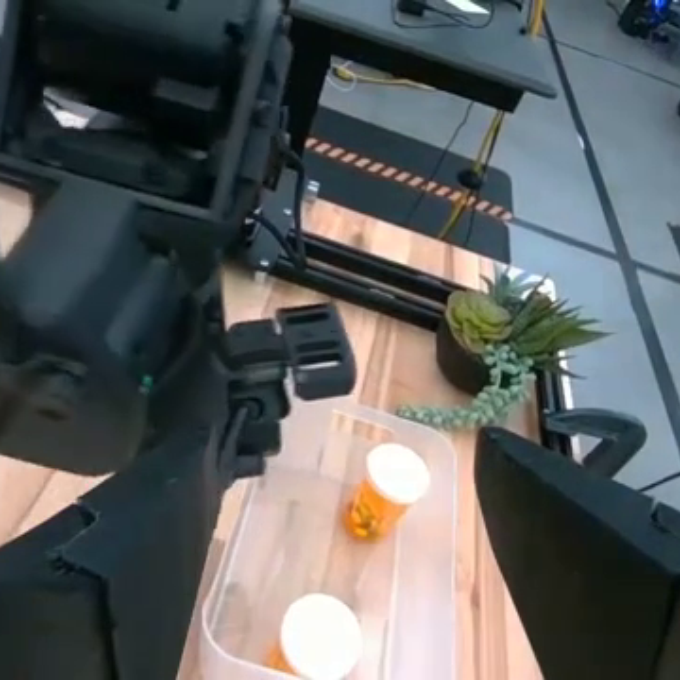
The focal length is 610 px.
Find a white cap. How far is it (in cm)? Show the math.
Position in the image: (320, 629)
Edges: (280, 636), (361, 636)
Apparent span = 361 - 280 = 81 px
Physical span ≈ 4.6 cm
Depth = focal length · physical span / apparent span = 610 · 4.6 / 81 = 34.6 cm
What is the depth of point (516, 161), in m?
3.145
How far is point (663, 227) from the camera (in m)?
2.999
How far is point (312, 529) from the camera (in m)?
0.457
